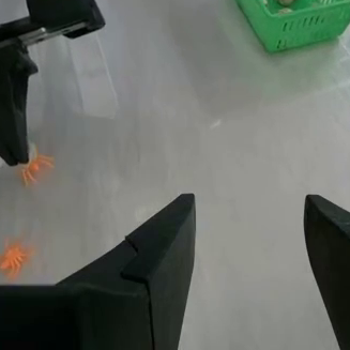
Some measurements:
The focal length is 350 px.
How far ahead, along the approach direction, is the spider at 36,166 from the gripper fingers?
17.7 centimeters.
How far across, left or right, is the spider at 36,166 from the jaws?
Left: 17.0 centimeters.
